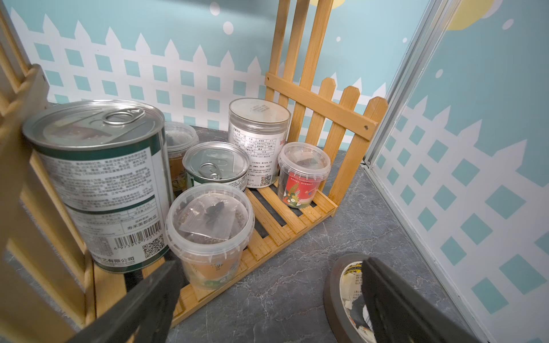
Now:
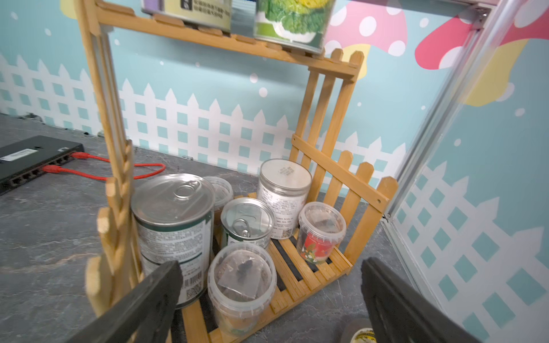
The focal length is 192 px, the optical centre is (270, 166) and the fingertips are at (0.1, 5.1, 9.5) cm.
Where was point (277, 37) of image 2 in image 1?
out of view
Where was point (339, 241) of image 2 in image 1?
[323, 178]
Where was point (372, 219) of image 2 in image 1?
[358, 151]
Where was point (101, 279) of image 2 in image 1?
out of view
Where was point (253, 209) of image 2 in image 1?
[224, 152]
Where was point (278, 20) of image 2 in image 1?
out of view
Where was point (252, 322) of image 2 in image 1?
[229, 270]
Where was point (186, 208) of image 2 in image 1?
[119, 133]
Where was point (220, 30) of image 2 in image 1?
out of view
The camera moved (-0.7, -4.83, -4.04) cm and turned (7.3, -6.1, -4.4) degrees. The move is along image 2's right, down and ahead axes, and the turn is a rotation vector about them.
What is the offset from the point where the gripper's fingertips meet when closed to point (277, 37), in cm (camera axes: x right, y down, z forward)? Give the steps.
In image 1: out of view, so can't triangulate
Depth ≈ 19.4 cm
Right of the camera ≈ 0.7 cm
Down from the camera ≈ -12.1 cm
Offset = (right, down, depth) − fingertips = (0.7, -12.1, 19.4) − (0.1, 5.1, 9.5) = (0.6, -17.2, 9.9) cm
Between the fingers? no
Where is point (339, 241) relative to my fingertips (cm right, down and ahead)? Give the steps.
In image 1: (323, 178)
Lens distortion: small, but non-square pixels can throw off triangulation
Depth ≈ 27.8 cm
Right of the camera ≈ 10.0 cm
Down from the camera ≈ 10.1 cm
Offset = (right, down, depth) − fingertips = (10.0, 10.1, 27.8) − (0.1, 5.1, 9.5) = (9.9, 5.0, 18.3) cm
Between the fingers? no
